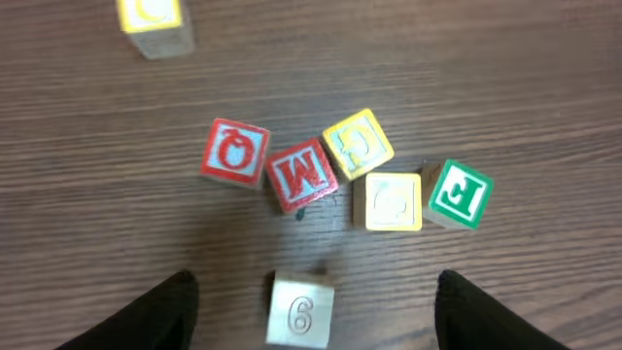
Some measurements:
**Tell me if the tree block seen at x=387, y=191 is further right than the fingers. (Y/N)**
Y

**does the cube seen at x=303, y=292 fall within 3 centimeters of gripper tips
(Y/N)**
N

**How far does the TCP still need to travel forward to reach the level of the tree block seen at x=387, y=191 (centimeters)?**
7.5 centimeters

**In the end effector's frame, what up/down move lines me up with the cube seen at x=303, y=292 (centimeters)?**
4.8 centimeters down

